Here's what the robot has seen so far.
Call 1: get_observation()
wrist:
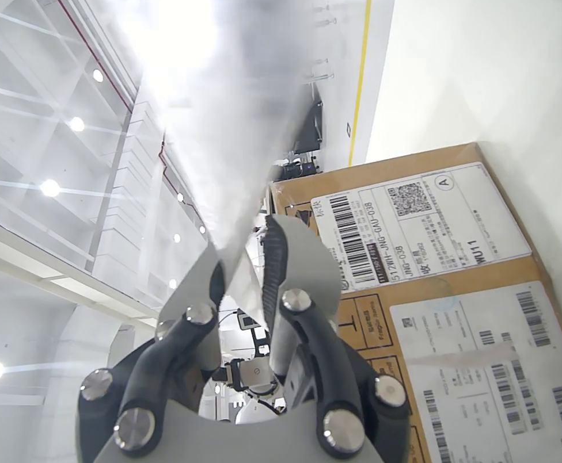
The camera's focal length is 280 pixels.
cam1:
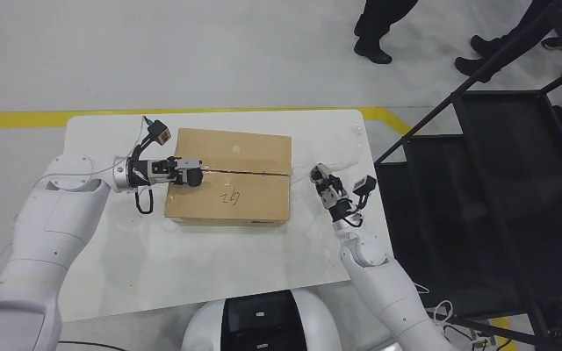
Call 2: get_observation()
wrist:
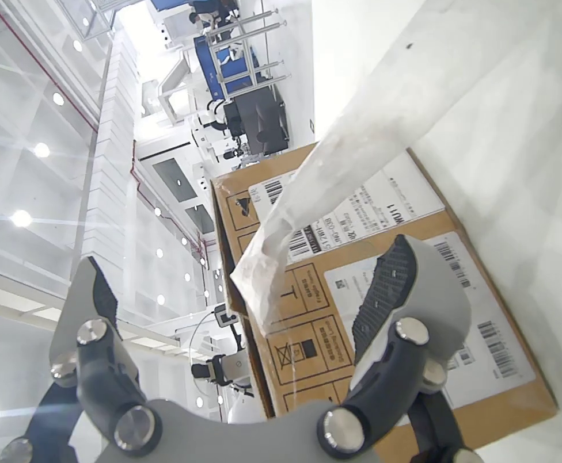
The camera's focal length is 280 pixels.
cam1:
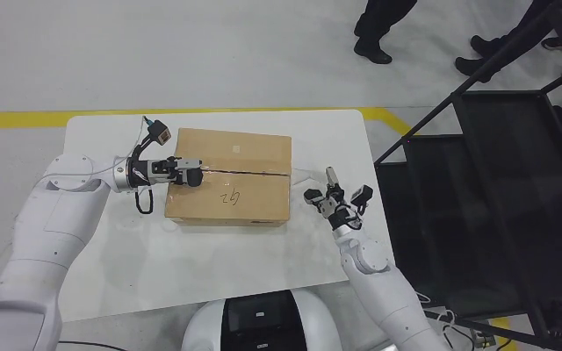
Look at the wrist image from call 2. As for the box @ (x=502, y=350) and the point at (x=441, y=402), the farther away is the box @ (x=502, y=350).
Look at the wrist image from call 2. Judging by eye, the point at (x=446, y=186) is 7.9 in from the camera.
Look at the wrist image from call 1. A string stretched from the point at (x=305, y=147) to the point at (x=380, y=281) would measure 170.3 in.
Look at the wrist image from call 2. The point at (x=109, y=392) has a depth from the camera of 2.3 in.
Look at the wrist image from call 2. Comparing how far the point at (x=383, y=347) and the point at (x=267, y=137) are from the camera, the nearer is the point at (x=383, y=347).
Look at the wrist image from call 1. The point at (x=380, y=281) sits 7.3 in from the camera.
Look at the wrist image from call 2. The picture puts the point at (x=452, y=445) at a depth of 2.7 in.
